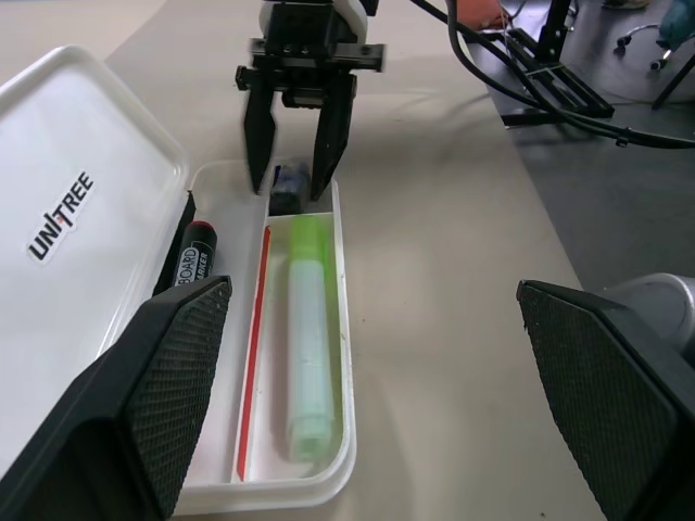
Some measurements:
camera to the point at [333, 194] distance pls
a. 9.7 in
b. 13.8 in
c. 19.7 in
a
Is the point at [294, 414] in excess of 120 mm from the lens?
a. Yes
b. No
a
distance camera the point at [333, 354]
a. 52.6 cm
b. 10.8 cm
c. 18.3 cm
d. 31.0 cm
c
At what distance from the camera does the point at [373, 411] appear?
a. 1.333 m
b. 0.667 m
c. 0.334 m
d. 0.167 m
d
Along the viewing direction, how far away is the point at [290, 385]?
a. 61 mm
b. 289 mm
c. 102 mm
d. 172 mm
d
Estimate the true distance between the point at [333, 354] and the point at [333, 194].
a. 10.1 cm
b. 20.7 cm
a
